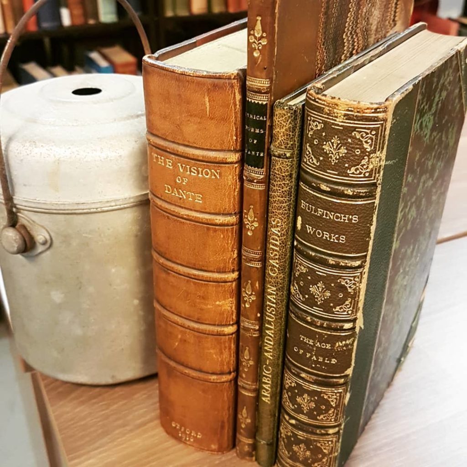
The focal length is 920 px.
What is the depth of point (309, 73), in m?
0.43
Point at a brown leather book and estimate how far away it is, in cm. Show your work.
Position in the image: (198, 230)
Edge pixels: (198, 37), (198, 446)
Size in the image = 446 - 37 = 409 px
Real size ~ 20.0 cm
Distance from the camera = focal length * real size / size in the image = 920 * 20.0 / 409 = 45.0 cm
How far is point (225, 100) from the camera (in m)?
0.41
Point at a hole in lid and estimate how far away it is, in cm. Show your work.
Position in the image: (86, 91)
Edge pixels: (71, 92), (101, 90)
Size in the image = sqrt((101 - 71)**2 + (92 - 90)**2) = 30 px
Real size ~ 1.7 cm
Distance from the camera = focal length * real size / size in the image = 920 * 1.7 / 30 = 52.1 cm
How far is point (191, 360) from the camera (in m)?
0.48
